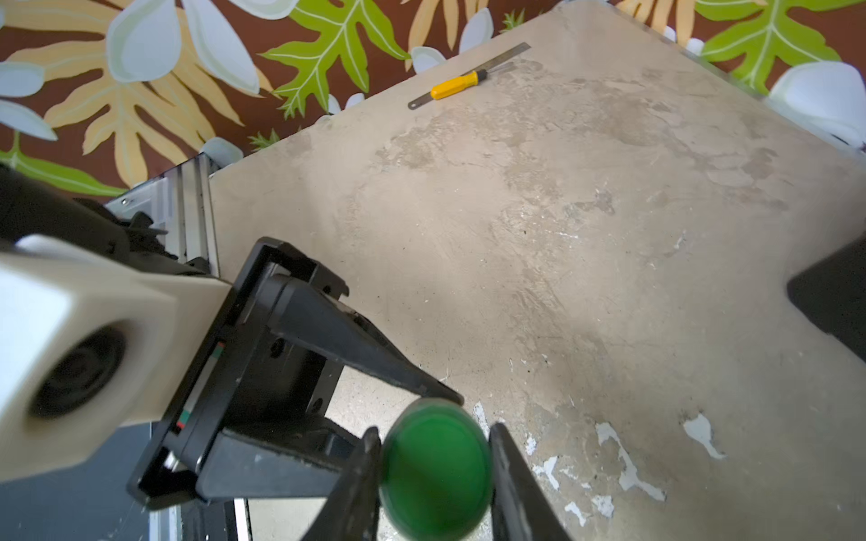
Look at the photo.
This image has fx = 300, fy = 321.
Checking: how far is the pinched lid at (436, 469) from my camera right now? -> ~8 centimetres
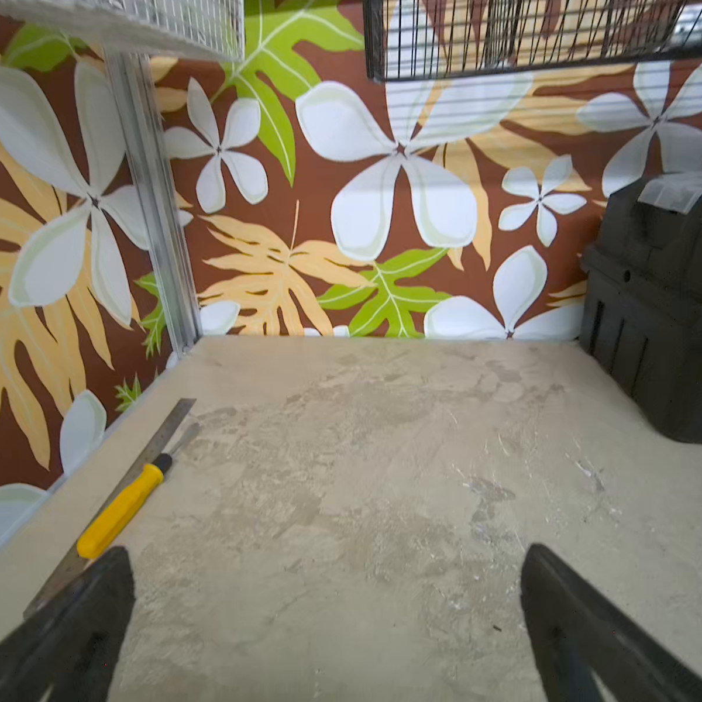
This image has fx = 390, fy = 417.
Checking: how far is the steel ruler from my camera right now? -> ~39 centimetres
